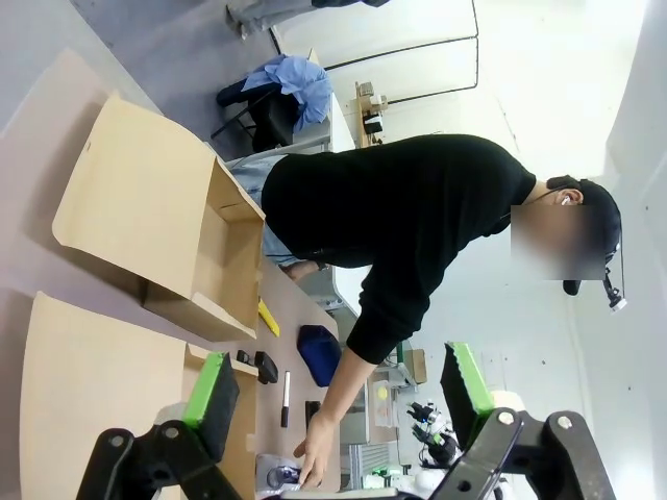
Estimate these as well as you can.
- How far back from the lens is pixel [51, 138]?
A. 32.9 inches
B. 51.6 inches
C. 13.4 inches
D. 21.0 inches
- C
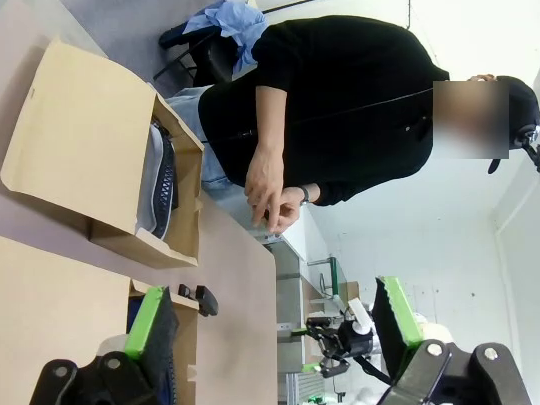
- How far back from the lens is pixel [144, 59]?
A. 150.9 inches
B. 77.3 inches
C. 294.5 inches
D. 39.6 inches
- B
